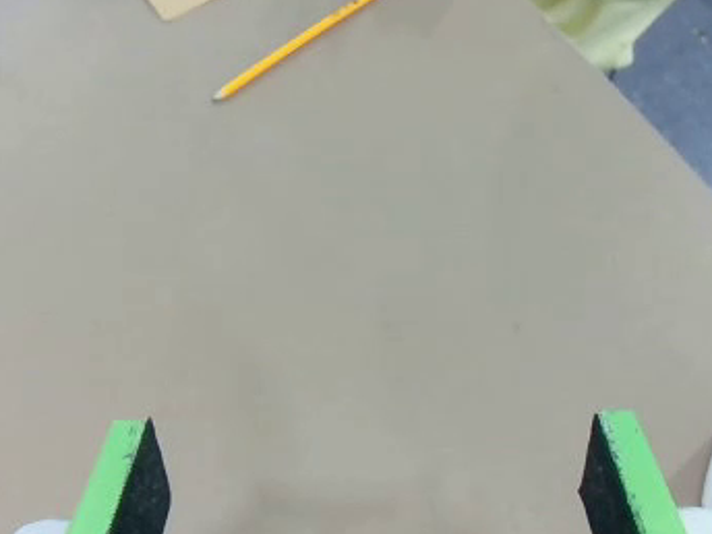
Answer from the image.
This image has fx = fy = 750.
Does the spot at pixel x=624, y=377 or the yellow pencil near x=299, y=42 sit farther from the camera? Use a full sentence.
In this photo, of the spot at pixel x=624, y=377 and the yellow pencil near x=299, y=42, the more distant one is the yellow pencil near x=299, y=42.
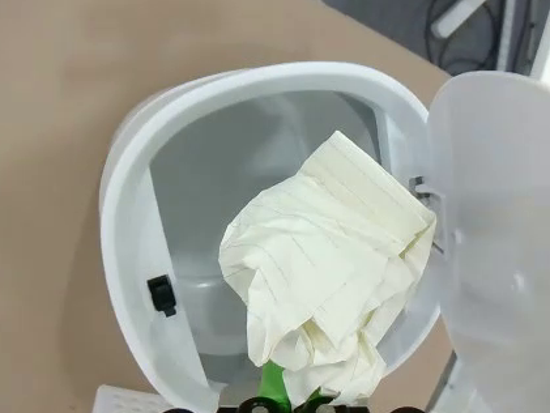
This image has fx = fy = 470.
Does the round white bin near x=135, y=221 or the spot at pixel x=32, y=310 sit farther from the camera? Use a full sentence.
In this photo, of the round white bin near x=135, y=221 and the spot at pixel x=32, y=310, the more distant one is the spot at pixel x=32, y=310.
